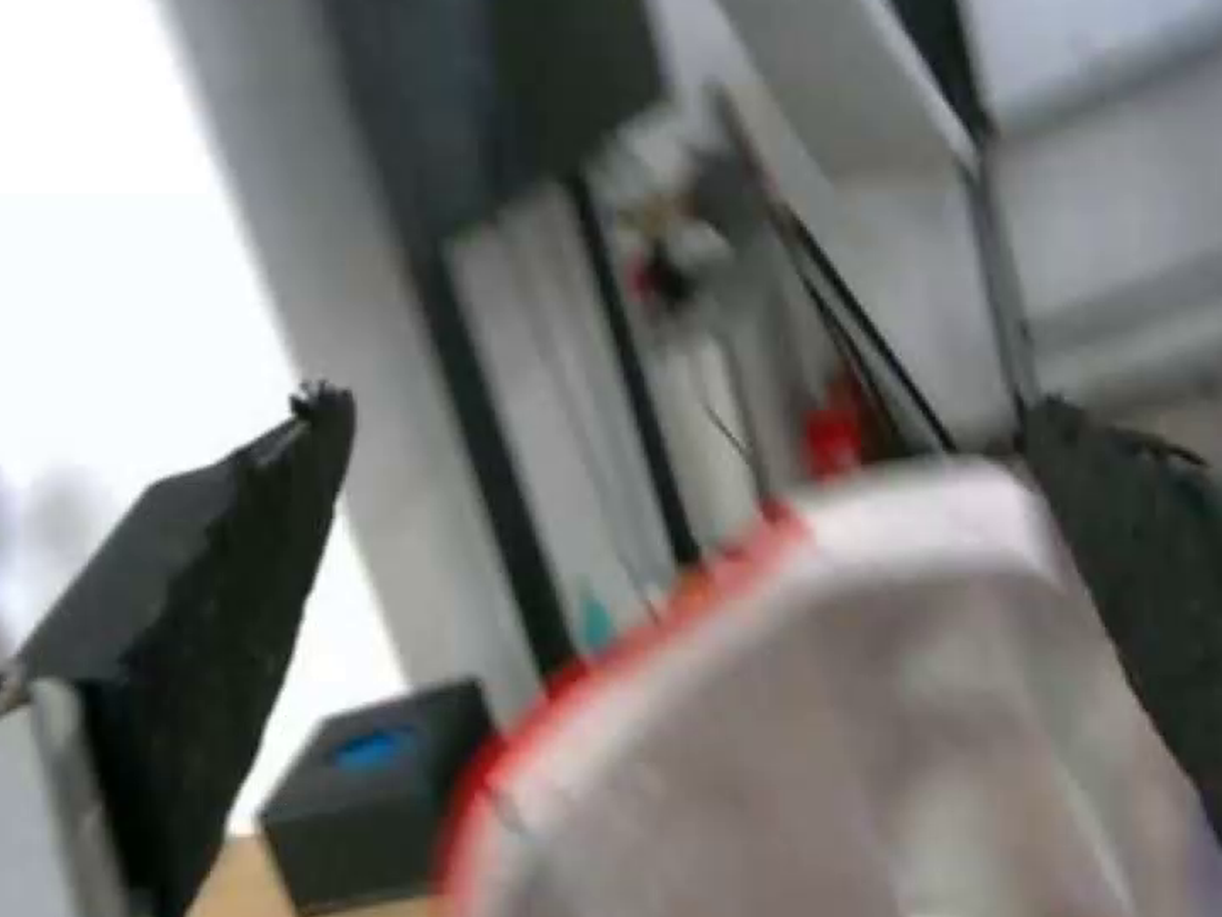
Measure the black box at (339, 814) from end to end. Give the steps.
Physical size ≈ 19.2 cm
Opposite edges: (264, 836), (456, 781)
Size in pixels = √((456 − 264)² + (836 − 781)²) = 200 px
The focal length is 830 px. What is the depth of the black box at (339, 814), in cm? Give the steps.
Distance from the camera = focal length × physical size / size in pixels = 830 × 19.2 / 200 = 79.7 cm
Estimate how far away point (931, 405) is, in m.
2.985
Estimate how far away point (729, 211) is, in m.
2.484
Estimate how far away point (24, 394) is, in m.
0.878
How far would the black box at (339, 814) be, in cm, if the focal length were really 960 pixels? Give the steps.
Distance from the camera = focal length × physical size / size in pixels = 960 × 19.2 / 200 = 92.2 cm
